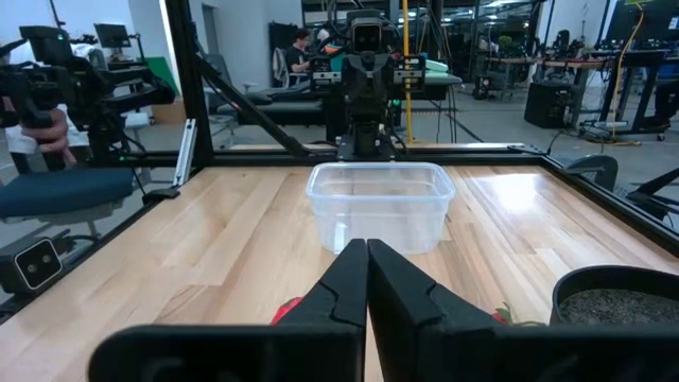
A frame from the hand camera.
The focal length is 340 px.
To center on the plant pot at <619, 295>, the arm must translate right.
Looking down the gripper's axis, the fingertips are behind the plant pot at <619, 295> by 4 in.
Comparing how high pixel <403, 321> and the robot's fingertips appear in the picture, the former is lower.
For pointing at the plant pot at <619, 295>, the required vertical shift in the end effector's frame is down.
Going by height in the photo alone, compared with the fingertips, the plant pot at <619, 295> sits lower.
